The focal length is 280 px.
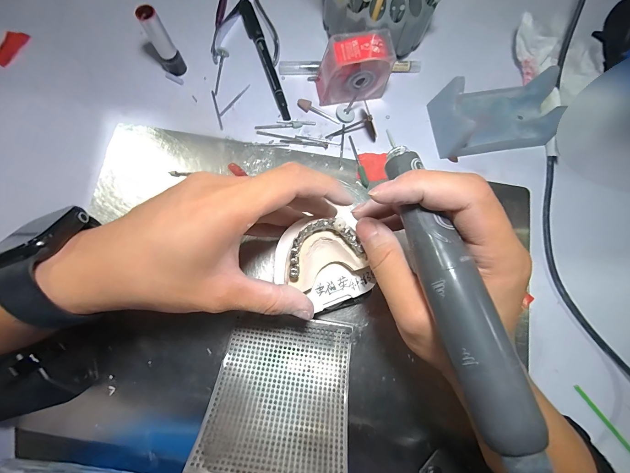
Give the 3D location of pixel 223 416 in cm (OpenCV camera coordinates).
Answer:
(-6.3, 12.4, 19.4)

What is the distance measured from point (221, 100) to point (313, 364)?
0.855 feet

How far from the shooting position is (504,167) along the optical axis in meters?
0.272

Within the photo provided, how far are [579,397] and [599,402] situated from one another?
0.021m

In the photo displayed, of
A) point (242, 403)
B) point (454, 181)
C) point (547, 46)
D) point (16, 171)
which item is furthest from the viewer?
point (16, 171)

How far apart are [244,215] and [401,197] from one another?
0.082 metres

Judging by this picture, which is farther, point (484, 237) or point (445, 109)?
point (445, 109)

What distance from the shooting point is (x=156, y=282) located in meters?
0.146

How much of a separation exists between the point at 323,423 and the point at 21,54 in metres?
0.453

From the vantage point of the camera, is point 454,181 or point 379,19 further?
point 379,19

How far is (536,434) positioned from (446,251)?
0.258ft

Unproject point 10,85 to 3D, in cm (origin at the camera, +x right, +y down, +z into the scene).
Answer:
(-30.8, -15.2, 28.5)

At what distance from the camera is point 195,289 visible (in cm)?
15.2

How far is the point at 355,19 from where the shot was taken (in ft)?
0.816

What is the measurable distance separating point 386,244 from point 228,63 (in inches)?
10.06

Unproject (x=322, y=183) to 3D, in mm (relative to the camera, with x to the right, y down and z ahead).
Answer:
(4, -32, 167)

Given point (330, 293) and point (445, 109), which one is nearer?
point (330, 293)

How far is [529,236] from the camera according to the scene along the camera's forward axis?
260 millimetres

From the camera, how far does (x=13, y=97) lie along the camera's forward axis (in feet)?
0.940

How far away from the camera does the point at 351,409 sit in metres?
0.224

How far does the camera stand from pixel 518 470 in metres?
0.109

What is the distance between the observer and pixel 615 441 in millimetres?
227

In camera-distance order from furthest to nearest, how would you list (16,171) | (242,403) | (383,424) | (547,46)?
(16,171) → (547,46) → (383,424) → (242,403)
